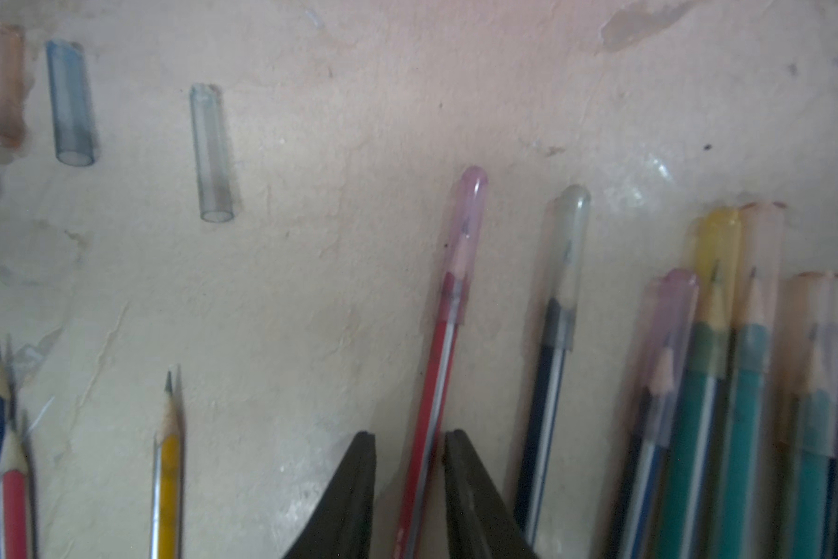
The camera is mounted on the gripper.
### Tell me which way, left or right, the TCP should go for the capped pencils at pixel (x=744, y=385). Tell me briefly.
Should be right.

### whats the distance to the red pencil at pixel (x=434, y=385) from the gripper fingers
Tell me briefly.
It's 2.0cm.

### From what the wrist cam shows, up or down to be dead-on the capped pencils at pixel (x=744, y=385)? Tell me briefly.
That's a move up.

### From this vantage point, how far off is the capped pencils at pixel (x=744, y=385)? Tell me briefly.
It's roughly 8.9cm from the lens.

